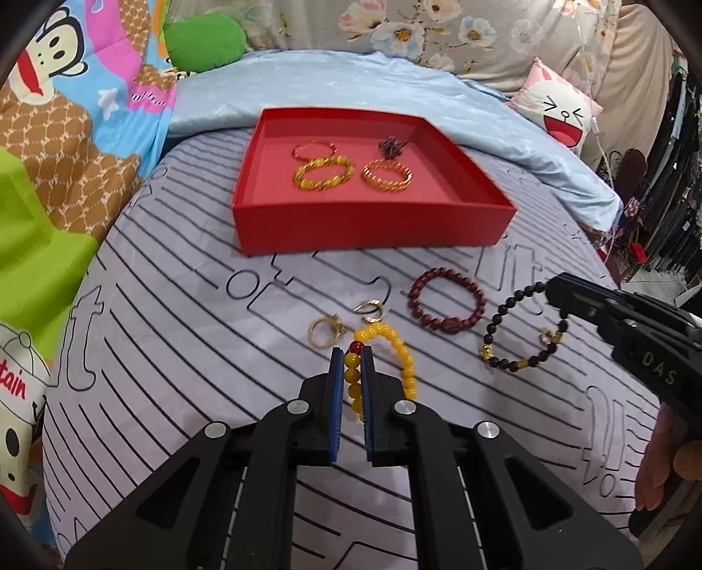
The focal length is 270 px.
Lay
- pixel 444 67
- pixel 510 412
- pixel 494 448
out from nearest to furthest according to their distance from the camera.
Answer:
pixel 494 448, pixel 510 412, pixel 444 67

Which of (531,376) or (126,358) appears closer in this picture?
(126,358)

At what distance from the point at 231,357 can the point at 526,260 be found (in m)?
0.29

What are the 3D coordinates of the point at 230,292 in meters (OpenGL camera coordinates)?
(-0.088, -0.005, -0.182)

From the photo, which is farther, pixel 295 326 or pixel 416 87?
pixel 416 87

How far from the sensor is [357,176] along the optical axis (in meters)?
0.29

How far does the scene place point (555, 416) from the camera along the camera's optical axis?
0.488ft

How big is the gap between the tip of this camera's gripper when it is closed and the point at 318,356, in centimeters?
4.1

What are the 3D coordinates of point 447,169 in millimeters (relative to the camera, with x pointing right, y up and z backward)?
(123, 148, -310)

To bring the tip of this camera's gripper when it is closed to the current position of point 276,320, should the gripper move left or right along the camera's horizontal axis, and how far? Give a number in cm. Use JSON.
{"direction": "left", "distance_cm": 5.0}

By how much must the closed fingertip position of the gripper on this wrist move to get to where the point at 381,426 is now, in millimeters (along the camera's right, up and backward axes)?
(9, -8, 57)

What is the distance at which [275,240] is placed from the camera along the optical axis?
0.19 meters

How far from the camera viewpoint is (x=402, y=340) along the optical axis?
178mm

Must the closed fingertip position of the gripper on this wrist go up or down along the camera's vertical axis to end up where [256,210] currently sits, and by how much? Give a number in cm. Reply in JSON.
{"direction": "up", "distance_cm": 8.4}

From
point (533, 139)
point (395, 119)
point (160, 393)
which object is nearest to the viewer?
point (160, 393)

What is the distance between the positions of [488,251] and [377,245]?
0.12 meters

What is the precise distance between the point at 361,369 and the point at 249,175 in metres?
0.21

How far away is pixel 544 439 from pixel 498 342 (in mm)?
90

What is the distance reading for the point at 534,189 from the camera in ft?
1.21

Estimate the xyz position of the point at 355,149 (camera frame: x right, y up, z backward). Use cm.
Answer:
(0.6, 18.2, -33.2)

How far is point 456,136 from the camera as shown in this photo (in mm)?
388

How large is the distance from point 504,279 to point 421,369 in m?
0.13

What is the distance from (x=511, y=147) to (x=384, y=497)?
22.23 inches

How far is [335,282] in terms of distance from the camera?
0.654 feet

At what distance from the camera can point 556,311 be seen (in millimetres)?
211

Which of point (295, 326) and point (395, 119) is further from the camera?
point (395, 119)

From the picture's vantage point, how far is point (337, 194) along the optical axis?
0.864 feet
